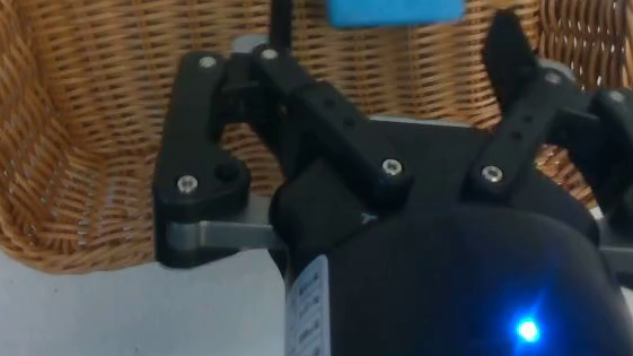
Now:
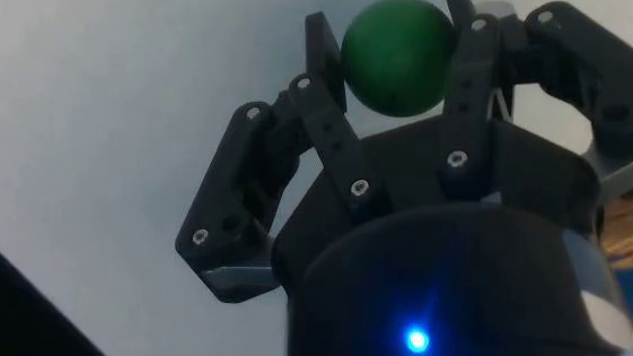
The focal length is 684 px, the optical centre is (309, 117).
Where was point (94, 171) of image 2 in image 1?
out of view
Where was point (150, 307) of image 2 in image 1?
out of view
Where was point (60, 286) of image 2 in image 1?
out of view
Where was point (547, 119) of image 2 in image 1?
out of view
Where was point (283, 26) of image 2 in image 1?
out of view
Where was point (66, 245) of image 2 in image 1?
out of view
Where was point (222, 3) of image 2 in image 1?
out of view
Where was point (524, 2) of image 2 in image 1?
out of view
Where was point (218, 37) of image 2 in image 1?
out of view
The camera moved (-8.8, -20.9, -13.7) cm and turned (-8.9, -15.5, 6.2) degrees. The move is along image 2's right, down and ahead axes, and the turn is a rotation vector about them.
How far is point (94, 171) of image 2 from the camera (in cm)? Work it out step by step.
Match in image 1: out of view, so can't triangulate
Depth by eye: about 43.1 cm
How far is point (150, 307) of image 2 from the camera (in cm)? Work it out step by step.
Match in image 1: out of view, so can't triangulate
Depth by eye: about 52.9 cm
